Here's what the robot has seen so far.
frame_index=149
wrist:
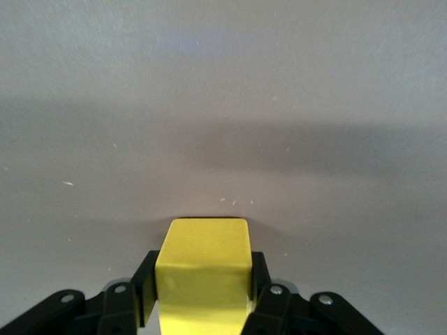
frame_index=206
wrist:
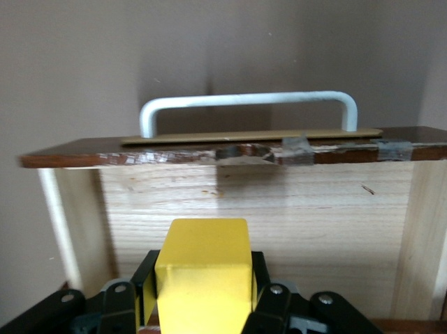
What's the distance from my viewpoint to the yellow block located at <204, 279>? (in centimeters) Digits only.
13.1
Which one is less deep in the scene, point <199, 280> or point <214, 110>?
point <199, 280>
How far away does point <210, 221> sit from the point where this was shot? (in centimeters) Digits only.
17.2
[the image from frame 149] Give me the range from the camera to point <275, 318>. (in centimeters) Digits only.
9.2
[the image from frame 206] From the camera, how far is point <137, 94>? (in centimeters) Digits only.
35.6
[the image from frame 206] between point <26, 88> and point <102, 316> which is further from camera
point <26, 88>
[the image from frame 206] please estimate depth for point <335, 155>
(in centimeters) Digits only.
17.7
